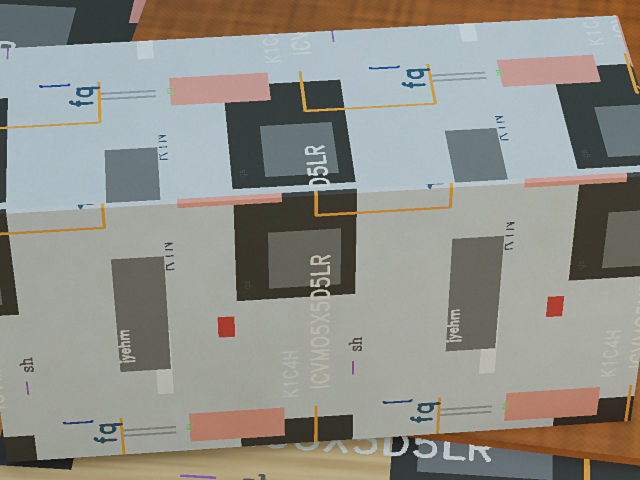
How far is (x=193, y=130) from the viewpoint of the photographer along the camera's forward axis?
565 mm

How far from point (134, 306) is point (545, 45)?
0.128 metres

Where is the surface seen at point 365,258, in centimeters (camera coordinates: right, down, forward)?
(1.1, 0.5, 56.5)

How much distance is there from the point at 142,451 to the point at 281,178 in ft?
0.323

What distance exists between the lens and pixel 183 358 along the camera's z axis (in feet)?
1.916

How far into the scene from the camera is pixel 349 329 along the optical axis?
0.582 m

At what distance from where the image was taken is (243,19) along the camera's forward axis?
748 millimetres

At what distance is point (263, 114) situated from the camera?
57.0 cm

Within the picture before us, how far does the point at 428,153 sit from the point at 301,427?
0.301ft

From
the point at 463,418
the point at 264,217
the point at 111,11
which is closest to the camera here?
the point at 264,217

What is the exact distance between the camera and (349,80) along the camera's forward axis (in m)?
0.580

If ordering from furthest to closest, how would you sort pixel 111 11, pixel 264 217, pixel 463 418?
pixel 111 11, pixel 463 418, pixel 264 217

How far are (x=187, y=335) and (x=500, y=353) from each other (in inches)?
3.27

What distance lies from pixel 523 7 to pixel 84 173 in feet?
0.799

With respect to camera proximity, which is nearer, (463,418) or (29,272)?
(29,272)

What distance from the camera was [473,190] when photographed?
1.813 feet

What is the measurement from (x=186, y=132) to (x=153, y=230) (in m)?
0.029

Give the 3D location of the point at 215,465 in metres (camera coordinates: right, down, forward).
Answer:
(-0.028, 0.061, 0.609)

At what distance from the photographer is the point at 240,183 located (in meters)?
0.551

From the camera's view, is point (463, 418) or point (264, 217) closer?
point (264, 217)

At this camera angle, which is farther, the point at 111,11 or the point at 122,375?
the point at 111,11

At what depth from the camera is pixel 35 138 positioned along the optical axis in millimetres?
563

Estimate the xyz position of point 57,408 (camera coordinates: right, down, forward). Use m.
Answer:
(-0.069, 0.044, 0.593)
